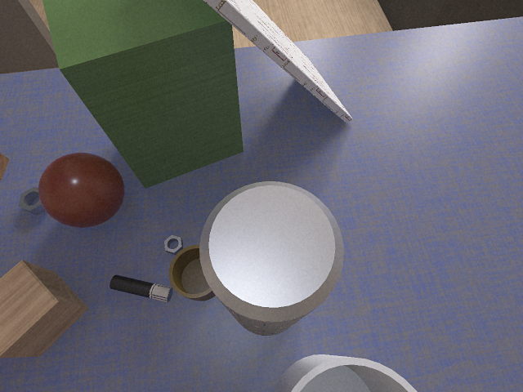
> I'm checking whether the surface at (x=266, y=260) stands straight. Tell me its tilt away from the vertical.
90°
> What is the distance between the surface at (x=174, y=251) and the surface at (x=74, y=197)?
7.8 centimeters
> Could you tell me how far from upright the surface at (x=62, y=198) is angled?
52°
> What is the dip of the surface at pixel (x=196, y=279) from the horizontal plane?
0°
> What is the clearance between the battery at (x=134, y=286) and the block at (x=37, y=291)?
2.0 centimeters
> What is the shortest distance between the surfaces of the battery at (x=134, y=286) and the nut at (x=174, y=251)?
2.5 centimeters
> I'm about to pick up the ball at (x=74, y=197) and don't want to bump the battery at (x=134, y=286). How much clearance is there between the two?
4.0 centimeters
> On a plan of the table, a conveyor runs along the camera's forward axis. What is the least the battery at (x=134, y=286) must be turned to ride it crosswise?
12°
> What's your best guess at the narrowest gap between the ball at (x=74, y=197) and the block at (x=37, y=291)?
3.2 centimeters
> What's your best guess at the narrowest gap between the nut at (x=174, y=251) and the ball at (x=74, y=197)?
4.3 centimeters
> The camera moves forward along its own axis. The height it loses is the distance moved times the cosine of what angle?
26°
